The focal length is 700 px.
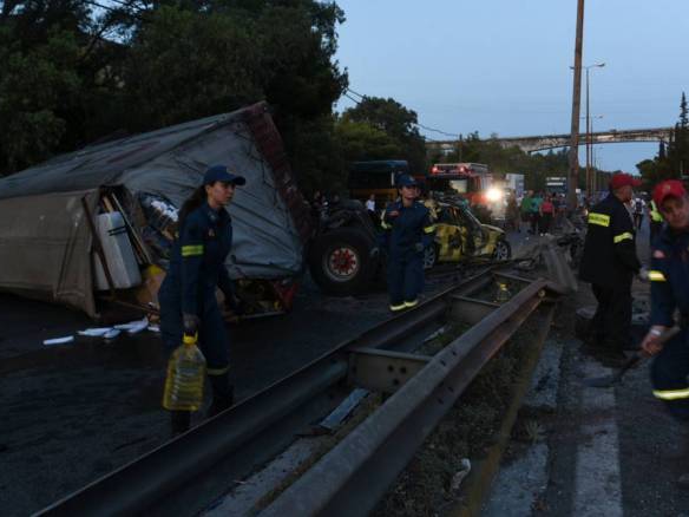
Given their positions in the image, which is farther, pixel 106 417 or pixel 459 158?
pixel 459 158

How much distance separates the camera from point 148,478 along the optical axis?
273cm

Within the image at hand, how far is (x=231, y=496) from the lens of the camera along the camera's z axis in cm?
354

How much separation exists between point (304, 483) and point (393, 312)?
17.5 ft

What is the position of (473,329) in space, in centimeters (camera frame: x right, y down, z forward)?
(85, 47, 453)

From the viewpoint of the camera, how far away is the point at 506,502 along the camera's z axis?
133 inches

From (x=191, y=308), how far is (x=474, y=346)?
1.73 metres

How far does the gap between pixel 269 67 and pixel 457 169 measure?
12.5 m

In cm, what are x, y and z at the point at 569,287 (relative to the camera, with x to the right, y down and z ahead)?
(280, 36, 857)

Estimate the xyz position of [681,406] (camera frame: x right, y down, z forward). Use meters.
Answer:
(1.85, 0.81, 3.75)

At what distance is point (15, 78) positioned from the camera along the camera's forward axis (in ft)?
45.6

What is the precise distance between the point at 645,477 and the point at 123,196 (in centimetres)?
658

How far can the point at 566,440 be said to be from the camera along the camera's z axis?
4229 mm

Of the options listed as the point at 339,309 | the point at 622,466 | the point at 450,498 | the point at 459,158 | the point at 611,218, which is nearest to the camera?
the point at 450,498

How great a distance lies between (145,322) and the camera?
851cm

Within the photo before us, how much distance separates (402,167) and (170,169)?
720 inches

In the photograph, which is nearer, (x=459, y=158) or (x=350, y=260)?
(x=350, y=260)

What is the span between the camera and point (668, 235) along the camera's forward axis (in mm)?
3803

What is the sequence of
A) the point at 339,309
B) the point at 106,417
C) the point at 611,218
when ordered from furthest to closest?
the point at 339,309 → the point at 611,218 → the point at 106,417

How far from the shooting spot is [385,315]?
913 centimetres

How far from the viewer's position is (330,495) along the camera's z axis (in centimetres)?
216

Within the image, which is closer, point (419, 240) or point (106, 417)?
point (106, 417)

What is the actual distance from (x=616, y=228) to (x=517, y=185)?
42.9 metres
